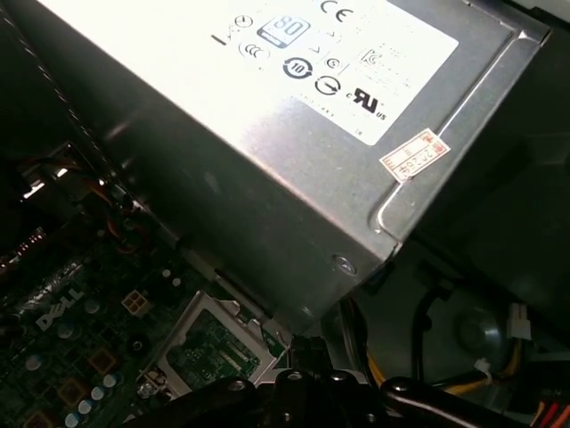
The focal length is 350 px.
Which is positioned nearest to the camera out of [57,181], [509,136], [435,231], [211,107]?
[211,107]

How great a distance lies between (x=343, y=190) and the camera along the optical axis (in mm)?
69

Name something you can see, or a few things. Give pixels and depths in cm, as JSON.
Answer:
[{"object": "big grey power supply", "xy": [266, 135], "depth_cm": 7.3}, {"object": "socket", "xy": [211, 350], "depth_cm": 18.6}]

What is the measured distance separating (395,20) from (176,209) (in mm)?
119

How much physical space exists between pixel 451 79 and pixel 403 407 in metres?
0.085

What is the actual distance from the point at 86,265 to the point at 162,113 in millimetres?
151

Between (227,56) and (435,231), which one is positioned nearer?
(227,56)

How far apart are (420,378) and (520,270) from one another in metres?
0.079

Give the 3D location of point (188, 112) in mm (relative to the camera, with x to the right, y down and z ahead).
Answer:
(-20, -22, 74)

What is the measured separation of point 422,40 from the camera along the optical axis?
0.287 ft

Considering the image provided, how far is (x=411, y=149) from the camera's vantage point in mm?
74

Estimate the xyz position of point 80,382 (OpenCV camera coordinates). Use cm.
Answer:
(-9.9, 7.9, 16.9)

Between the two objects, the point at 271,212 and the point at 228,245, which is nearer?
the point at 271,212

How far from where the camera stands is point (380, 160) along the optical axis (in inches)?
2.84

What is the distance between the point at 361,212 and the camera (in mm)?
67

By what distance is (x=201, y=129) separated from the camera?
2.96 inches

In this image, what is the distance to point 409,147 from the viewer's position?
0.243ft

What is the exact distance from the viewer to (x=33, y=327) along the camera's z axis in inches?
7.23
